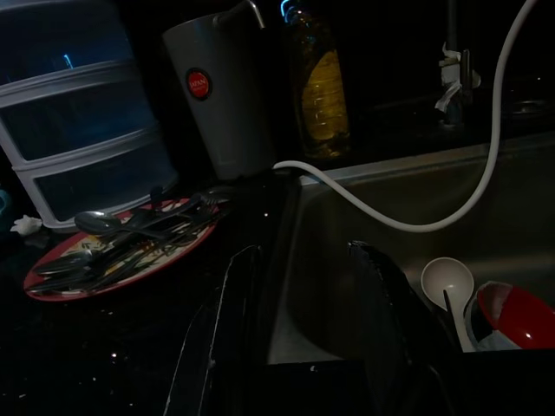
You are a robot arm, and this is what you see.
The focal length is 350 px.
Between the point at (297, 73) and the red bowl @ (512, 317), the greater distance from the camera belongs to the point at (297, 73).
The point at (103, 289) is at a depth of 310 mm.
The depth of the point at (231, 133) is 537 mm.
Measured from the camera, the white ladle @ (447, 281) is 513 mm away.
